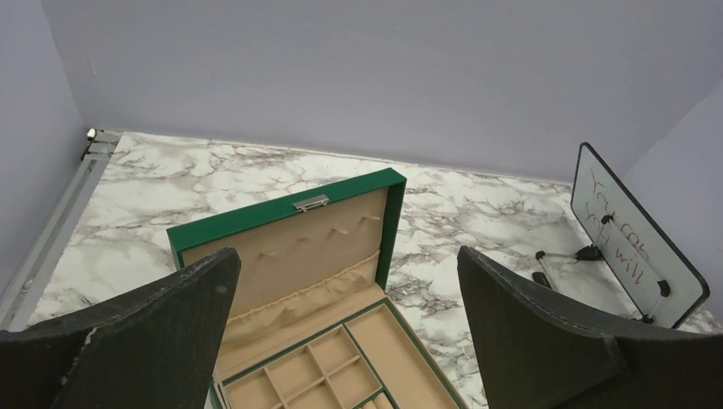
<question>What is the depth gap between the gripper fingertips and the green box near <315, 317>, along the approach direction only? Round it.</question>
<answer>Roughly 0.10 m</answer>
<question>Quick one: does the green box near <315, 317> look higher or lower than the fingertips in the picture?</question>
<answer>Lower</answer>
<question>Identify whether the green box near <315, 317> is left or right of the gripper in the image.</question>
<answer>Left</answer>
